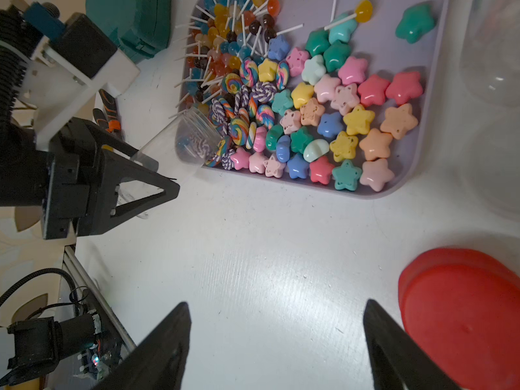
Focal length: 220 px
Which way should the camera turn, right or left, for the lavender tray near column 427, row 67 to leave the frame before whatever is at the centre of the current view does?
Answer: Left
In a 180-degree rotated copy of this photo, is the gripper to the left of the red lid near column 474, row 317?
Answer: No
